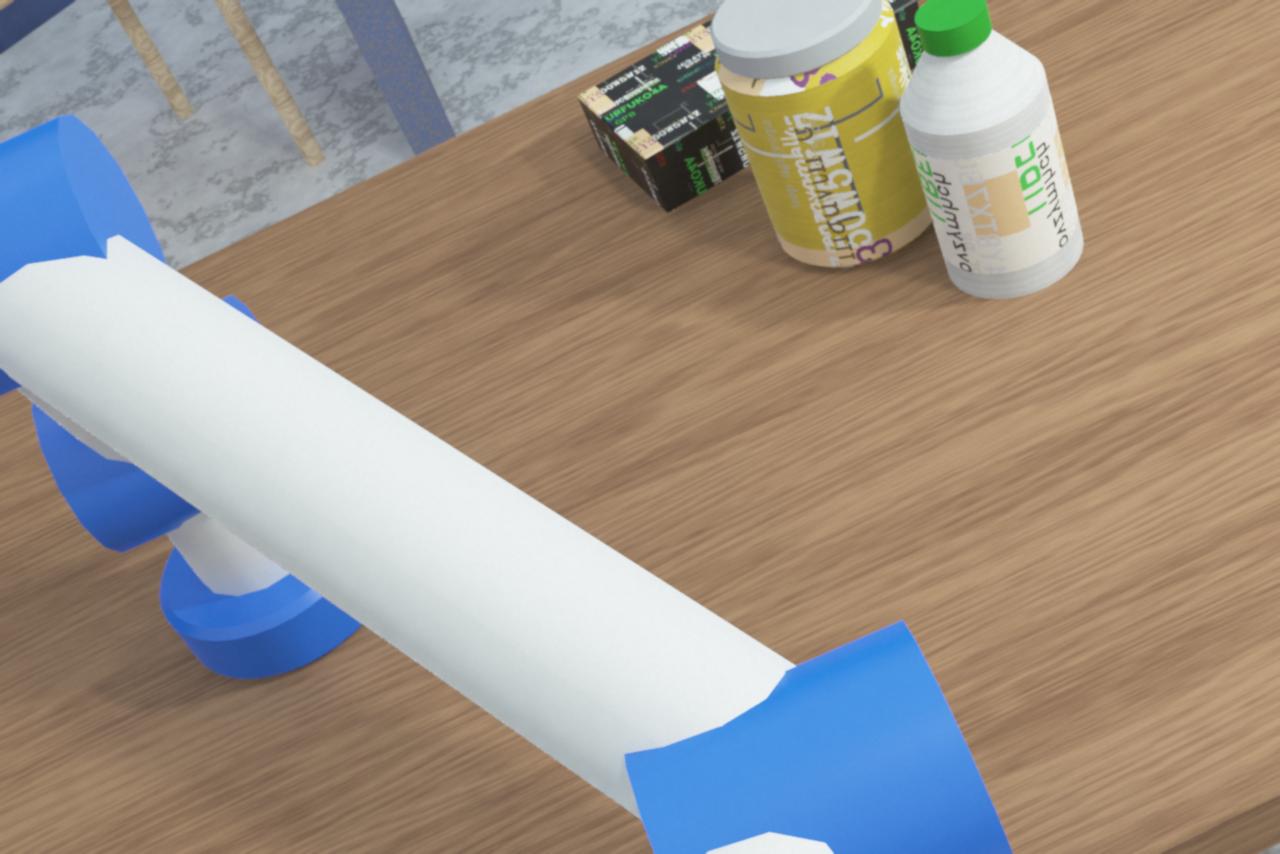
1. Depth-wise, the bottle near (989, 155) or the point at (1060, 117): which comes first?
The bottle near (989, 155).
2. Does the camera see the point at (216, 93) from a shorter distance than the point at (760, 238)? Reply YES or NO.
NO.
3. The point at (685, 178) or the jar near (823, 124): which one is nearer the camera?
The jar near (823, 124).
4. Depth of the point at (81, 422) from the viewer, in m?
Approximately 0.597 meters.
5. What's the depth to the point at (1030, 122), in m?
Approximately 0.750 meters.
6. How far is the point at (123, 629) from where the picture was taken, in m?
Approximately 0.852 meters.
7. How far are the point at (760, 238) and the point at (685, 178) from each other, in m?
Approximately 0.064 meters.
